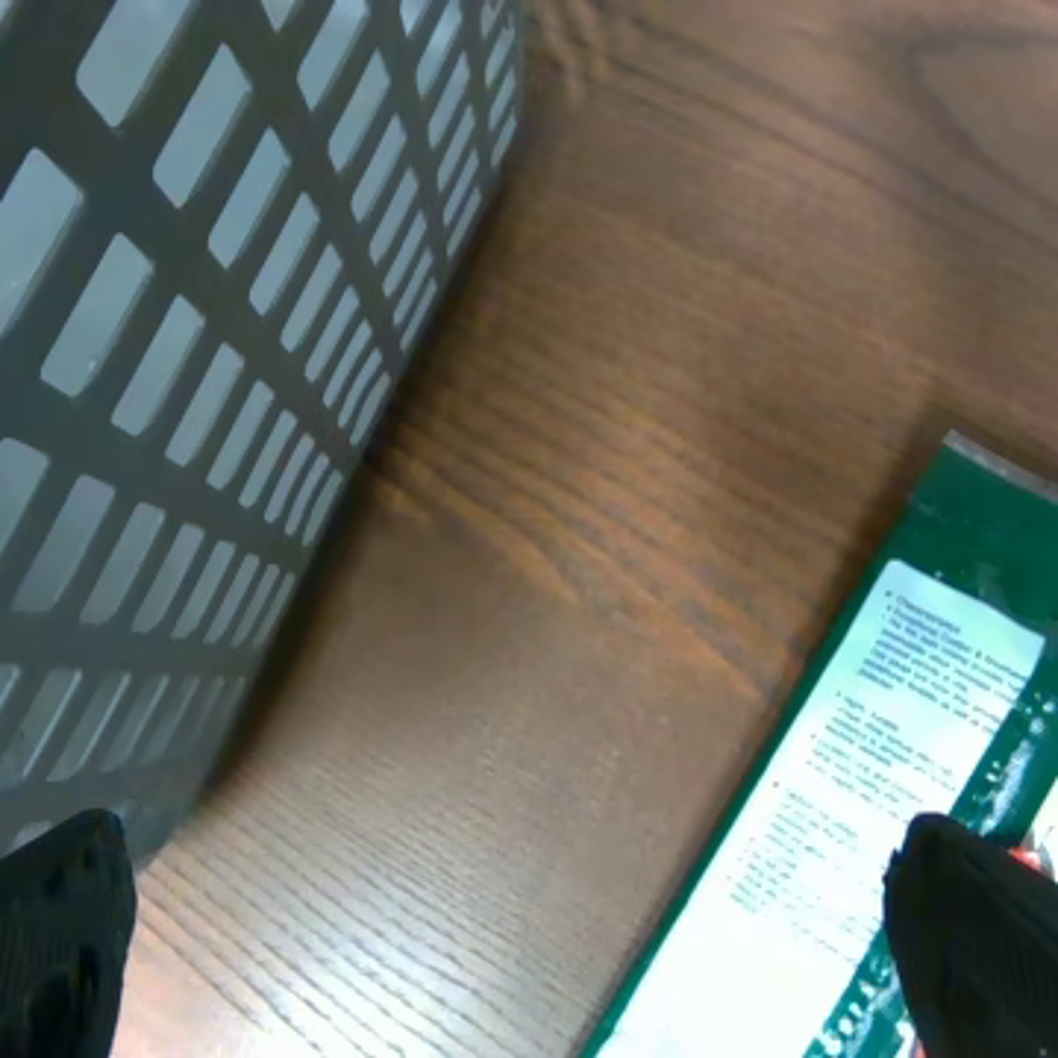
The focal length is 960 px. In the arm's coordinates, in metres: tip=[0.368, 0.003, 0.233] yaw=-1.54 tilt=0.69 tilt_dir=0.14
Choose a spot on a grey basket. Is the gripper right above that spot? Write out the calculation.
Grey basket: pixel (113, 210)
Where the gripper would land: (563, 788)
Offset right in the image ≈ -0.066 m
Offset up in the image ≈ 0.097 m
Image right, in the arm's axes = (cos(yaw), sin(yaw)) = (cos(-1.54), sin(-1.54)) = (0.031, -1.000)
Image up, in the arm's axes = (-sin(yaw), cos(yaw)) = (1.000, 0.031)
Move = offset right × image right + offset up × image up = -0.066 × (0.031, -1.000) + 0.097 × (1.000, 0.031) = (0.095, 0.069) m
Goal = tip + move = (0.368, 0.003) + (0.095, 0.069) = (0.463, 0.072) m
Distance to move = √(0.095² + 0.069²) = 0.117 m
Lined up (within 0.02 m)? 0.117 ≥ 0.02, so no
